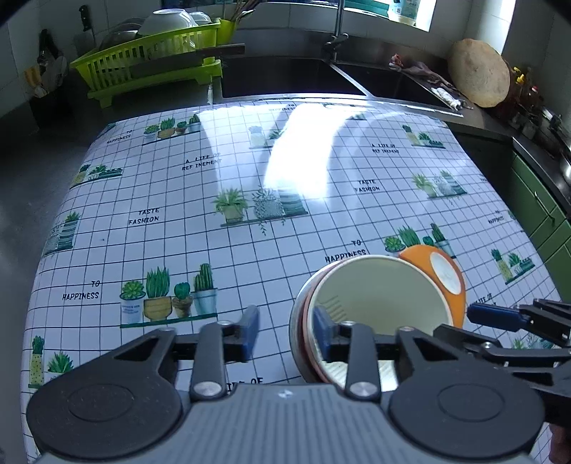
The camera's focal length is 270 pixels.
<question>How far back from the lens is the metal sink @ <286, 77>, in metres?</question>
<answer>The depth is 0.818 metres.</answer>
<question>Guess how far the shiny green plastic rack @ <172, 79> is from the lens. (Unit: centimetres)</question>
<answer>I'd say 55.2 centimetres.</answer>
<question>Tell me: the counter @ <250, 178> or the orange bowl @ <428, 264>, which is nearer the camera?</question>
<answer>The orange bowl is nearer the lens.</answer>
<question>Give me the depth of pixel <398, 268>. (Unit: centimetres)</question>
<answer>About 17.9 centimetres from the camera.</answer>
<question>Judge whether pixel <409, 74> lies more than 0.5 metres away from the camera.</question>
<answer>yes</answer>
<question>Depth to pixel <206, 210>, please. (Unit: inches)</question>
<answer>Roughly 11.9 inches from the viewpoint.</answer>
